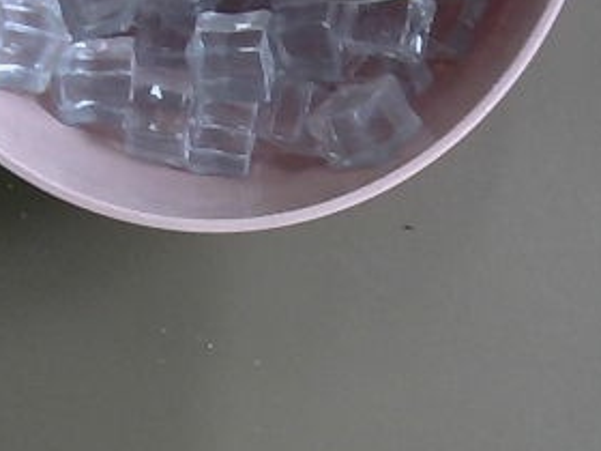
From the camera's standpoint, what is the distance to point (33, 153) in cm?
28.5

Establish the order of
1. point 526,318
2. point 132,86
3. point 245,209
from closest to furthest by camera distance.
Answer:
point 245,209 < point 132,86 < point 526,318

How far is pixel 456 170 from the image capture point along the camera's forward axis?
1.190ft

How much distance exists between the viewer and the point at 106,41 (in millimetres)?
311

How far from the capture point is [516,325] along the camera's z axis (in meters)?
0.363

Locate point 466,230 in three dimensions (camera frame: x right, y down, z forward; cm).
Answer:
(6.1, 0.2, 36.3)

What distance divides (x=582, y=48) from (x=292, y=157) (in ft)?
0.386

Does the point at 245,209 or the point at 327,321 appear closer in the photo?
the point at 245,209

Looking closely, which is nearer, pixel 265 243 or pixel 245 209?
pixel 245 209

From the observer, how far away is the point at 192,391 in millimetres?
371

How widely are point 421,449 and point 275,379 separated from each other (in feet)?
0.201

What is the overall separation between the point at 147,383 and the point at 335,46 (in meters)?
0.149

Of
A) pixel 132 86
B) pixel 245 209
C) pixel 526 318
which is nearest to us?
pixel 245 209

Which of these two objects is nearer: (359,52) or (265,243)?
(359,52)

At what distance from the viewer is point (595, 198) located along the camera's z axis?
1.181ft

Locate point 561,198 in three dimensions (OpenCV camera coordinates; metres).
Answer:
(0.095, -0.010, 0.361)

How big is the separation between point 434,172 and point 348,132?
74mm

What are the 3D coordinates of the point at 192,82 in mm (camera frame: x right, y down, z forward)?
(-33, -44, 313)

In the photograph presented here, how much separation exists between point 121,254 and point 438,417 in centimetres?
13.3

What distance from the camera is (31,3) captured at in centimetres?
30.2

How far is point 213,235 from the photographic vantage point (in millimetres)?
369

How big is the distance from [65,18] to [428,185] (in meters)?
0.138

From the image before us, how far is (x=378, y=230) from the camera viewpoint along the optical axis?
1.198 ft
